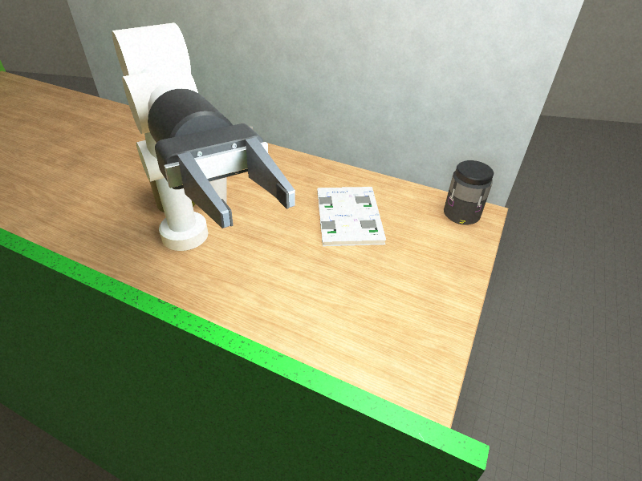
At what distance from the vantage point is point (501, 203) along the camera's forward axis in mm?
1327

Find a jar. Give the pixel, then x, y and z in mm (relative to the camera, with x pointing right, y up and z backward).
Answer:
(468, 191), at (288, 95, -836)

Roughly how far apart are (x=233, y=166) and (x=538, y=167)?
260.2 centimetres

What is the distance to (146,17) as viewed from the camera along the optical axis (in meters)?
1.500

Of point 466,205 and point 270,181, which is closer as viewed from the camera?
point 270,181

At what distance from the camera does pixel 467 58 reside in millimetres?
1123

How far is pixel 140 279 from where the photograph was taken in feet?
2.503

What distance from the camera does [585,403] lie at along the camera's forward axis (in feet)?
4.758

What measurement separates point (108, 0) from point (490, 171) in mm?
1483

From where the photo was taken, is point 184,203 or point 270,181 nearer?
point 270,181

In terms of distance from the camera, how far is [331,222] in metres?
0.873

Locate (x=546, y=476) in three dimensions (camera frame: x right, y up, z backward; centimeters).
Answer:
(67.2, -70.6, -127.5)

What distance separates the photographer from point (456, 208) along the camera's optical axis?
0.872m

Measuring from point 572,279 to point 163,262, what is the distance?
1.781 metres

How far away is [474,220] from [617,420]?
105.5 centimetres

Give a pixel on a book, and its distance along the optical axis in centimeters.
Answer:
[349,216], 88.8 centimeters

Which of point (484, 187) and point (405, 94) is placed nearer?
point (484, 187)

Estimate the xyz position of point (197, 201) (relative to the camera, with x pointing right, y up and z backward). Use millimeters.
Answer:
(-107, 34, -370)

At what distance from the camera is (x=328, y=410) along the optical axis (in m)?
0.382
